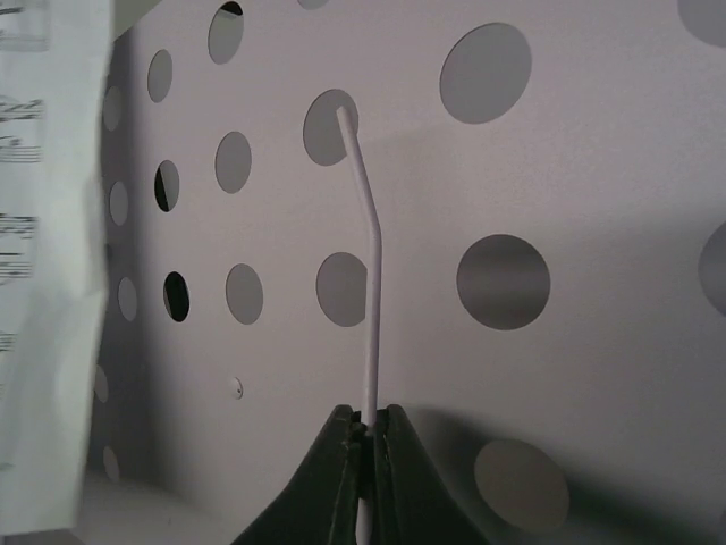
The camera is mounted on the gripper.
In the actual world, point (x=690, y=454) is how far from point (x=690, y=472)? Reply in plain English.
Best guess: 0.003 m.
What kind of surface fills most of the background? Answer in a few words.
A pale panel with round holes
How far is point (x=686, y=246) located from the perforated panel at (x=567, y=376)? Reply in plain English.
It comes to 0.032 m.
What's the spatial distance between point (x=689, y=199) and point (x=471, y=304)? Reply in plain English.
The distance is about 0.043 m.
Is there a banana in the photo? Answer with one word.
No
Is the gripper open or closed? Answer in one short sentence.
The gripper is closed.
